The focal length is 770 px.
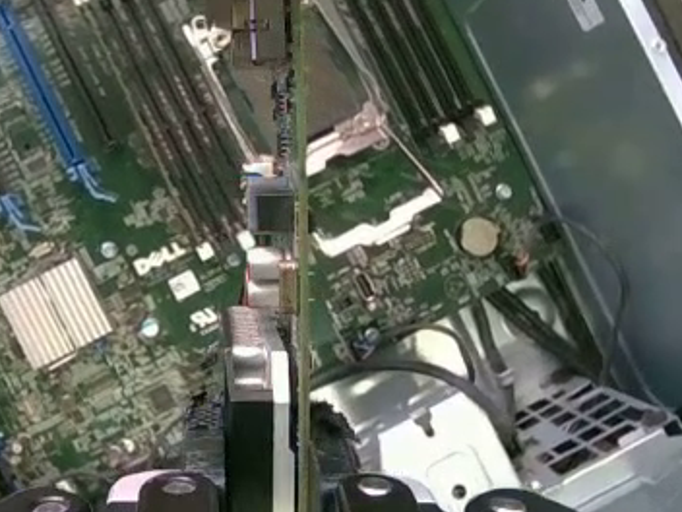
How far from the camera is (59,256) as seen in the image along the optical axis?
369mm

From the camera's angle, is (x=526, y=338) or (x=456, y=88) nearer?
(x=456, y=88)

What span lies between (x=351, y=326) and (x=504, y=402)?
0.307 feet

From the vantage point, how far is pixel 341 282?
39.7cm

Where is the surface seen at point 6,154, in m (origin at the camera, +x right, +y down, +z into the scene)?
(-0.168, -0.051, 0.362)

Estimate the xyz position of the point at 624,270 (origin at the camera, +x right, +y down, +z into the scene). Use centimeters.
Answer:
(12.9, 0.6, 37.4)

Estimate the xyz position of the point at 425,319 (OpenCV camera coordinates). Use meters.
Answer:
(0.042, 0.032, 0.407)

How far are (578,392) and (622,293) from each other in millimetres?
62

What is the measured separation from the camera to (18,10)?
36.0 cm

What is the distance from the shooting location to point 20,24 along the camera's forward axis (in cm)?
36.0

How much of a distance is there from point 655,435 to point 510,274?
103 mm

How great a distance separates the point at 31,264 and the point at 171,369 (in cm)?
8.8

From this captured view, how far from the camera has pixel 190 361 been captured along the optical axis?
385mm

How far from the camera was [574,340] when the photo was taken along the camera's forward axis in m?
0.437

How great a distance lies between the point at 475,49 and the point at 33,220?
0.791 ft

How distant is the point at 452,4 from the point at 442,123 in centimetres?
6.2

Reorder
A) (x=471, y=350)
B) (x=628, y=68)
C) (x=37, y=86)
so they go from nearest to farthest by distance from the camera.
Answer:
(x=628, y=68), (x=37, y=86), (x=471, y=350)

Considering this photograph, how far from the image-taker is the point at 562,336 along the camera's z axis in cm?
43.8

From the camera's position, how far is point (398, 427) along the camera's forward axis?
1.060 ft

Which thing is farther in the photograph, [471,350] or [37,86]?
[471,350]

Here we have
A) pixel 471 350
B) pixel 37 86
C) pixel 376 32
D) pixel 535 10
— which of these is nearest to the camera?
pixel 535 10

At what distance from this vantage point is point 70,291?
0.364 meters

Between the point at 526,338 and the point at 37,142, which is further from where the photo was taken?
the point at 526,338
